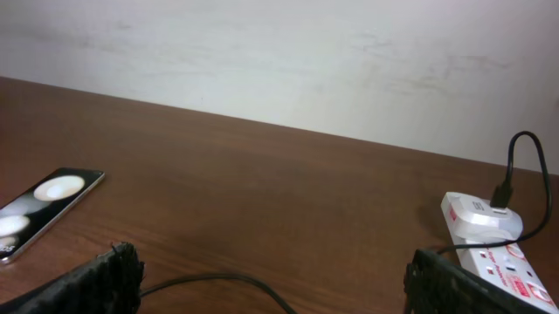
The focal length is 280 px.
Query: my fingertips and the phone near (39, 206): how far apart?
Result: about 388 millimeters
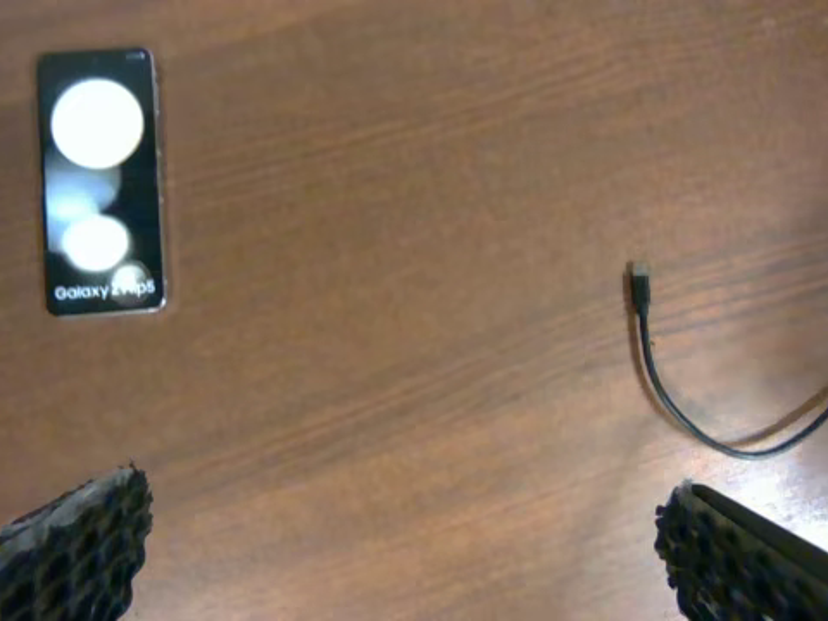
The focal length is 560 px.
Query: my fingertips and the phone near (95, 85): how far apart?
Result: about 369 millimeters
